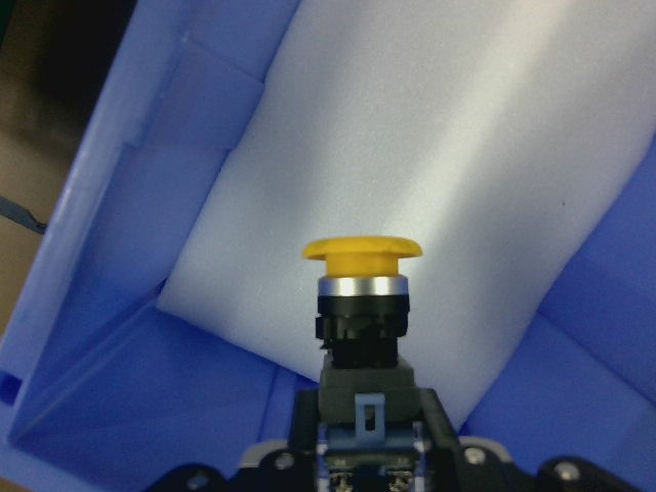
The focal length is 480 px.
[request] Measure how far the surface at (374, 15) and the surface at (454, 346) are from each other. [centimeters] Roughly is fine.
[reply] 17 centimetres
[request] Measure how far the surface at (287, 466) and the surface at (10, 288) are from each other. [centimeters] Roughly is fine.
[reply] 24 centimetres
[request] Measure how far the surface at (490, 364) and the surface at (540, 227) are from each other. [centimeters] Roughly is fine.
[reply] 8 centimetres
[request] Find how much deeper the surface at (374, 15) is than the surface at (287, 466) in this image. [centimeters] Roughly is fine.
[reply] 11 centimetres
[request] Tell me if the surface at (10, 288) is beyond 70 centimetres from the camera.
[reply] no
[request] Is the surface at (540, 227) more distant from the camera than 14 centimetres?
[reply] yes
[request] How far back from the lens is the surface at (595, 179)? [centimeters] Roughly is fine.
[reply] 23 centimetres
